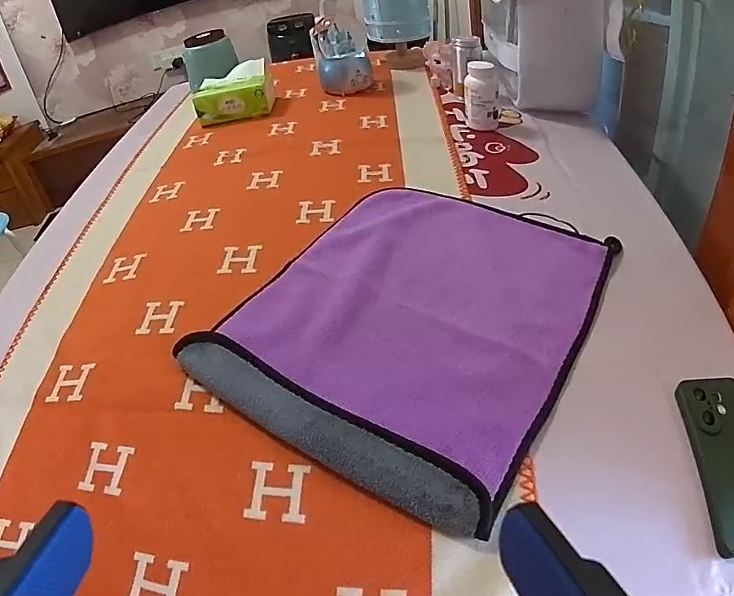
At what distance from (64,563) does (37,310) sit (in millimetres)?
546

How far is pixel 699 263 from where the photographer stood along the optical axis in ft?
1.670

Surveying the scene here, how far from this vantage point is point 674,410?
1.141 feet

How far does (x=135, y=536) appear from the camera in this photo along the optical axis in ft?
0.992

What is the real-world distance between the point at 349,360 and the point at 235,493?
0.142m

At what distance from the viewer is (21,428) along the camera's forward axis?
1.248 feet

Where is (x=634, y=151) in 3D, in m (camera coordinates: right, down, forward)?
(0.496, -0.280, 0.798)

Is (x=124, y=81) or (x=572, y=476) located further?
(x=124, y=81)

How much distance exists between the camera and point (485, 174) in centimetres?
62.3

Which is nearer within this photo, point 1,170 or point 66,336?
point 66,336

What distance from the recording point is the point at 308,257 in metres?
0.509

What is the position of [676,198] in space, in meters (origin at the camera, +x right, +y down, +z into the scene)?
(0.508, -0.175, 0.691)

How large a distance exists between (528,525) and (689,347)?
0.399m

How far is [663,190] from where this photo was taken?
768 mm

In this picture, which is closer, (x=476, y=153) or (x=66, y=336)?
(x=66, y=336)

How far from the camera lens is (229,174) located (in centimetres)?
68.7

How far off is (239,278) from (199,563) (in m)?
0.296

